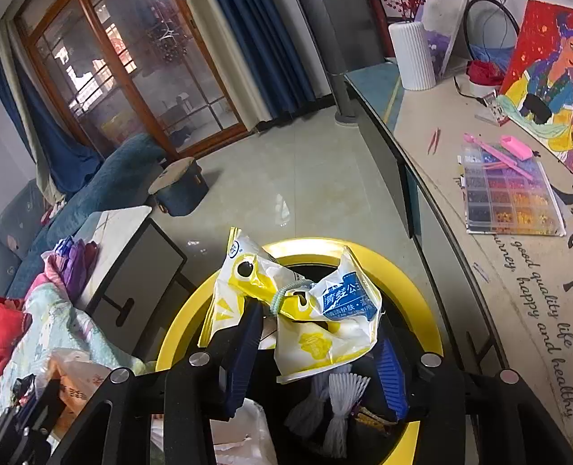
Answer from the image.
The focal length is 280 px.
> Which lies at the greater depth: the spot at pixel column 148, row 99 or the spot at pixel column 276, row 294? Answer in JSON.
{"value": "spot at pixel column 148, row 99"}
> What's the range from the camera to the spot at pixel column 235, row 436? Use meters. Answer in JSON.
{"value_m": 0.11}
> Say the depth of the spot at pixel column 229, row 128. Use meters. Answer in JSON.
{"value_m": 2.16}
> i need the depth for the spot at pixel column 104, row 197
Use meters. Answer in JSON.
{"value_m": 1.47}
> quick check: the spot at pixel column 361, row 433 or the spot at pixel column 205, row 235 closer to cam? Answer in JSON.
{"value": "spot at pixel column 361, row 433"}
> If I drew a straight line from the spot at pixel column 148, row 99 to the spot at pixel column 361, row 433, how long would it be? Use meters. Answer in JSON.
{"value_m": 2.62}
